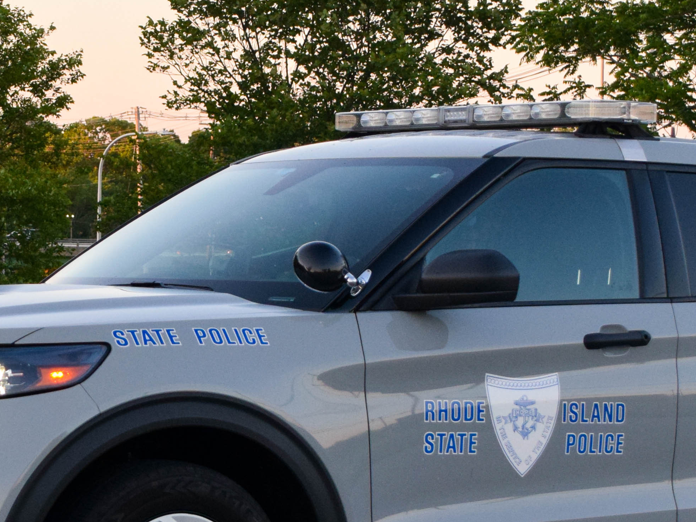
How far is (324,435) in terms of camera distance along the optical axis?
510 centimetres

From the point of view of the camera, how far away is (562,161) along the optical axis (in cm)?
591

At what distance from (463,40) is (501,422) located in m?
32.1

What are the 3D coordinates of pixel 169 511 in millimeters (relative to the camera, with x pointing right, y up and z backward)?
(-487, -682, -4876)

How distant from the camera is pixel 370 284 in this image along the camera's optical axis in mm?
5324

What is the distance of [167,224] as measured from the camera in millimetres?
6256

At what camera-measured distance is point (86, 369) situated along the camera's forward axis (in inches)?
188

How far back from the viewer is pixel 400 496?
523 centimetres

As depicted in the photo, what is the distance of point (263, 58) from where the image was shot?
121 feet

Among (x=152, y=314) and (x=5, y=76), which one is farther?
(x=5, y=76)

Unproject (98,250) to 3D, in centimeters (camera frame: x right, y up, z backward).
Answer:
(-88, 4, -632)

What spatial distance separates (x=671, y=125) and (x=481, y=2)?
37.5ft

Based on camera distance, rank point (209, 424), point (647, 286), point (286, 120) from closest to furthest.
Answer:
point (209, 424) < point (647, 286) < point (286, 120)

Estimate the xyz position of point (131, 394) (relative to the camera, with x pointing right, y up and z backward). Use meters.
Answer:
(-0.58, -0.36, -4.81)

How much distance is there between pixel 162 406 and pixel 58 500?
375 millimetres

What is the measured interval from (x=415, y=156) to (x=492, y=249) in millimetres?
541

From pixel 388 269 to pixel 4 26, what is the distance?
1269 inches

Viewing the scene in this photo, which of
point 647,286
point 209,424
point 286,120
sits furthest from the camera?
point 286,120

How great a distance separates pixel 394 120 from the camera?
654 cm

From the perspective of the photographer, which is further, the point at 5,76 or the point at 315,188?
the point at 5,76

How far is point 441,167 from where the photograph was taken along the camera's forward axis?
5.79 m

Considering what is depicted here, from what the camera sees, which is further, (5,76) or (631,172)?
(5,76)

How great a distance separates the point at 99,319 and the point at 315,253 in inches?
26.1
